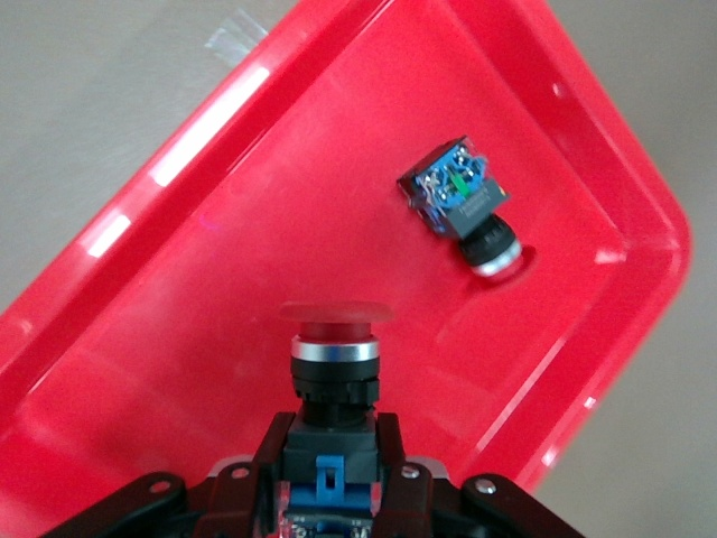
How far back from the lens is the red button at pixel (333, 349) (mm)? 132mm
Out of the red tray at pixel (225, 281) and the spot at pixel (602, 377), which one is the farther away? The spot at pixel (602, 377)
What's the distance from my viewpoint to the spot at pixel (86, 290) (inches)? 6.7in
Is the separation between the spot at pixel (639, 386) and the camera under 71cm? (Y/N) Y
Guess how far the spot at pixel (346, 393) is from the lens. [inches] 5.2in
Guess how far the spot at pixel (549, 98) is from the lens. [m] 0.238m
